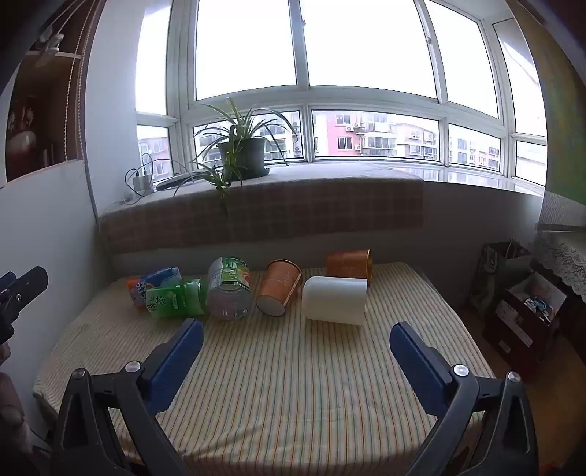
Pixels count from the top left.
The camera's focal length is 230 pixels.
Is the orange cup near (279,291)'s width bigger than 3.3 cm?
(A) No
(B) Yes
(B) Yes

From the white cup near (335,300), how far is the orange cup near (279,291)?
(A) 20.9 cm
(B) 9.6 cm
(B) 9.6 cm

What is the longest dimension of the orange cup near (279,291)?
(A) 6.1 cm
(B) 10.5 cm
(B) 10.5 cm

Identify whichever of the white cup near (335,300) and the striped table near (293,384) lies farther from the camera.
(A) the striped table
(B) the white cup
(B) the white cup

